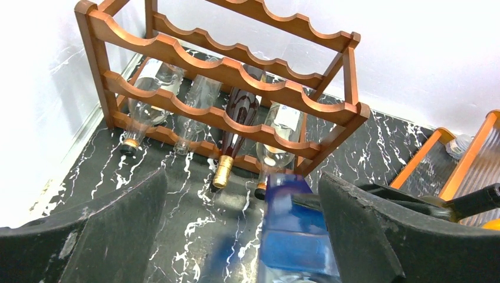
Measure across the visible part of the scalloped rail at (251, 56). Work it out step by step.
Actual span ~ 39.6 cm
Edge pixels: (154, 20), (320, 82)
Span in pixels = sqrt((320 - 154)**2 + (82 - 20)**2) = 177 px
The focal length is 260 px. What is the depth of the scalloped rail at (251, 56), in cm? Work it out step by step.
Distance = focal length * actual span / span in pixels = 260 * 39.6 / 177 = 58.2 cm
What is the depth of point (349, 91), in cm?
43.4
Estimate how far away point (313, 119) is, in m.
0.726
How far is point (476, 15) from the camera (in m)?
0.597
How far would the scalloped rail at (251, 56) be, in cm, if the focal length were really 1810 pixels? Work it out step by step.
Distance = focal length * actual span / span in pixels = 1810 * 39.6 / 177 = 404.9 cm
